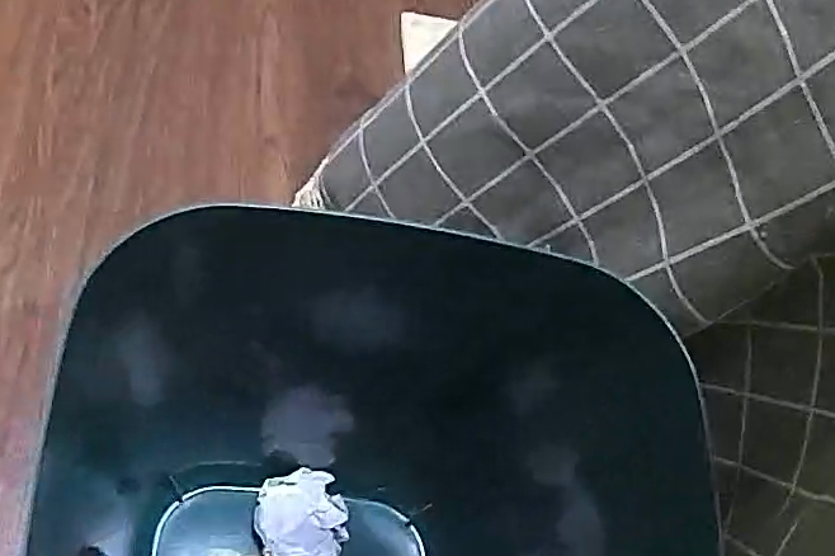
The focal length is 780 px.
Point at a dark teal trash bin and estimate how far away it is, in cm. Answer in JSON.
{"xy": [496, 400], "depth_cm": 36.0}
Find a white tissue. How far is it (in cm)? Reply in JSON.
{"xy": [298, 521], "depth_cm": 46.2}
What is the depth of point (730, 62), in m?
0.211
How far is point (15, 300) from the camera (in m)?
0.540
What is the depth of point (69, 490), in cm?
25.3
